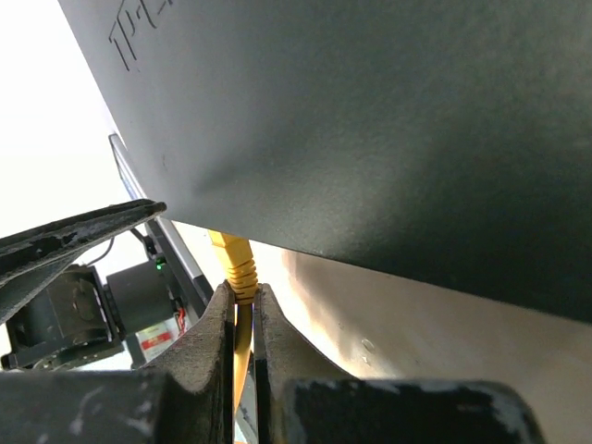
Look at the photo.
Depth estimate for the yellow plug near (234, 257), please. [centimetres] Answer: The range from the camera to the yellow plug near (234, 257) is 12.4 cm.
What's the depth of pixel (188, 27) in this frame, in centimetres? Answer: Pixel (188, 27) appears at a camera distance of 7.9 cm.
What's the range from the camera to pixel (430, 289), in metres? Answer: Measured from the camera, pixel (430, 289) is 0.088 m away.
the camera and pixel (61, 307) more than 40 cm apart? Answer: no
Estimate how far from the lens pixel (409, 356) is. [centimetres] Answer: Relative to the camera, pixel (409, 356) sits at a depth of 10.3 cm.
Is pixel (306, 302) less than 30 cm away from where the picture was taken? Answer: yes
